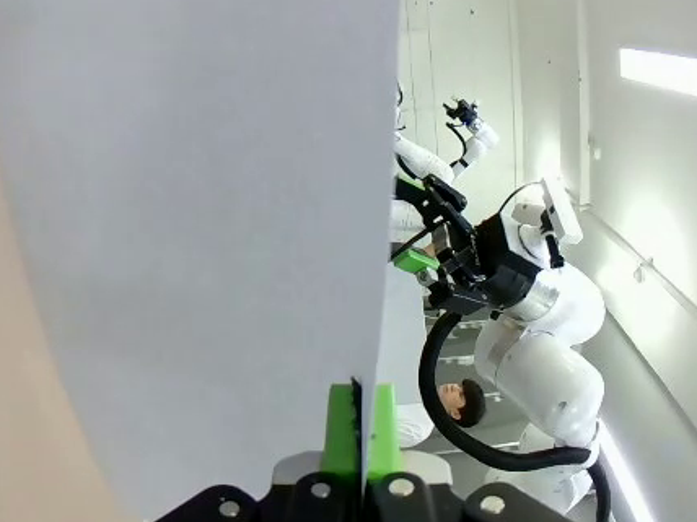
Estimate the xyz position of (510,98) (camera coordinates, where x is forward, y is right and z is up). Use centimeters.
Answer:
(479.1, 139.5, 139.0)

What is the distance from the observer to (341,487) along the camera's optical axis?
0.106m

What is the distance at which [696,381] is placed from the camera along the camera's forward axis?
101.15 inches

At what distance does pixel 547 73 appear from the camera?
4.101 meters

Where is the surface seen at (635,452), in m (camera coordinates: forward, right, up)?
(3.268, 1.802, -1.222)

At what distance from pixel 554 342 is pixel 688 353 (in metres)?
2.532

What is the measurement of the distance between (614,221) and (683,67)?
1.232m

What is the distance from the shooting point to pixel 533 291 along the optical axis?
24.22 inches

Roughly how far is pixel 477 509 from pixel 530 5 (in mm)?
4798

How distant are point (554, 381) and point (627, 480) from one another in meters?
3.412

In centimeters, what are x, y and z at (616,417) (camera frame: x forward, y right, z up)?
(353.1, 176.8, -104.7)

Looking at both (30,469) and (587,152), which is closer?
(30,469)

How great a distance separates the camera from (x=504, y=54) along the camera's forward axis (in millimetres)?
4668

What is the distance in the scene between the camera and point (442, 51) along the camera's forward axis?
4678 millimetres

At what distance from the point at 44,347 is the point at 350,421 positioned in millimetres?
356

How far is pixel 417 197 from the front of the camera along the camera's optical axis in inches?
24.03

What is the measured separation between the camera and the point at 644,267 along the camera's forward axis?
10.012ft

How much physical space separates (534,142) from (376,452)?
15.925 feet

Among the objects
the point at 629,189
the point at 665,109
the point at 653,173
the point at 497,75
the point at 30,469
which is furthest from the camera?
the point at 497,75

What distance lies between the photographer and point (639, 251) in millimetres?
3134

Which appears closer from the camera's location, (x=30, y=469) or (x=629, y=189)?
(x=30, y=469)

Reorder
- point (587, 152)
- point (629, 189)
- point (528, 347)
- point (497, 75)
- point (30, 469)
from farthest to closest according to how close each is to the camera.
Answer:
point (497, 75)
point (587, 152)
point (629, 189)
point (528, 347)
point (30, 469)

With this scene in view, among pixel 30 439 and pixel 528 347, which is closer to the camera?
pixel 30 439
